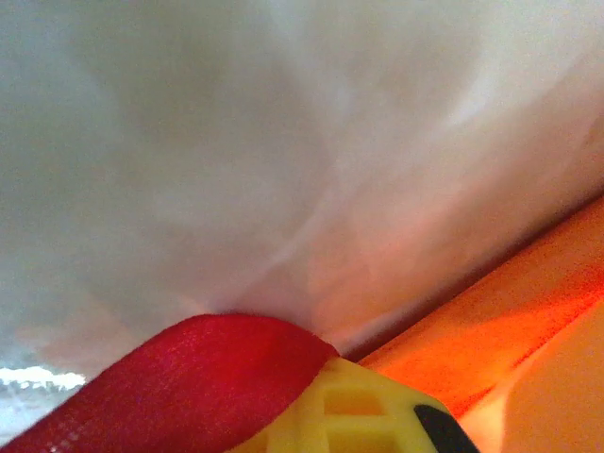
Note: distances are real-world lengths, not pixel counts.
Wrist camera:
Question: Judging from the image, how far is the spot at (211,321) from the spot at (293,366)?
Answer: 1.8 cm

Question: Judging from the image, how far is the spot at (310,373) from the spot at (377,395)?
Answer: 1.3 cm

Question: Judging from the image, how far is the spot at (447,415) from the spot at (335,368)?
Answer: 2.3 cm

Question: From the camera, how far is the spot at (211,321)?
Answer: 7.0 cm

Question: i need the depth for the spot at (335,368)
Answer: 7.7 cm

